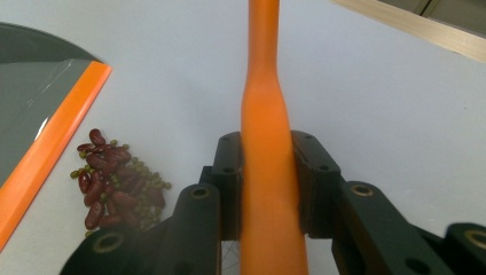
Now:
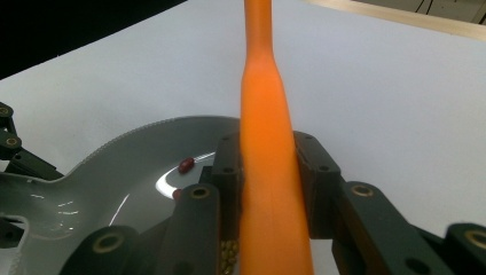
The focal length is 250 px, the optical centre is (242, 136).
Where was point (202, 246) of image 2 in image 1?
on the gripper
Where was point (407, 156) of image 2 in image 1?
[228, 113]
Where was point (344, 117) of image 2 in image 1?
[189, 74]
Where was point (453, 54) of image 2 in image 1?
[324, 23]
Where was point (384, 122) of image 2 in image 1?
[225, 81]
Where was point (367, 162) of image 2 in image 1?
[188, 116]
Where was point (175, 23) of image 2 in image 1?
out of view
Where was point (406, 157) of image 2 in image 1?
[227, 114]
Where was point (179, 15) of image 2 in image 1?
out of view
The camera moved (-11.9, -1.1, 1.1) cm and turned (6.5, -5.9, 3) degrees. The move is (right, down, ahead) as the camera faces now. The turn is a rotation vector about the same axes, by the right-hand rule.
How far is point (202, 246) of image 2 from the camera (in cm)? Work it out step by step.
In image 1: it moves with the camera, so can't triangulate
Depth ≈ 5.2 cm
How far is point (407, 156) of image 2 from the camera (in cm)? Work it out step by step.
In image 1: (228, 113)
Lens distortion: small
Without the rotation = (228, 113) rotated by (-6.5, 5.9, -3) degrees = (253, 142)
Disparity in x = 253 − 407 = -154 px
Pixels from centre = 253 − 242 = 11 px
Depth = (focal length × move right − pixels from centre × move ahead) ÷ disparity = (250 × (-11.9) − 11 × 1.1) ÷ (-154) = (-2975 − 12.1) ÷ (-154) = -2987.1 ÷ (-154) = 19.4 cm
